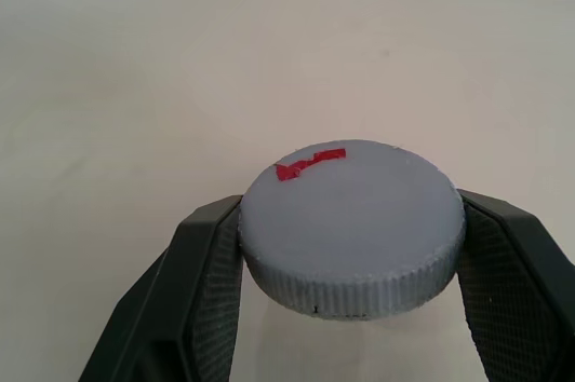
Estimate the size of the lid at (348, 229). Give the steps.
Real size ≈ 4.4 cm
Edge pixels: (239, 229), (464, 229)
Size in pixels = 464 - 239 = 225 px
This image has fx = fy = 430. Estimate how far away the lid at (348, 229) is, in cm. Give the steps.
Depth = focal length * real size / size in pixels = 430 * 4.4 / 225 = 8.4 cm
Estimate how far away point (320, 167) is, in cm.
9.6
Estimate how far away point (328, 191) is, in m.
0.090
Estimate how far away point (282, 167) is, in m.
0.097
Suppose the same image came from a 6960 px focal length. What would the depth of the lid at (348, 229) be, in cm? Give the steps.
Depth = focal length * real size / size in pixels = 6960 * 4.4 / 225 = 136.1 cm
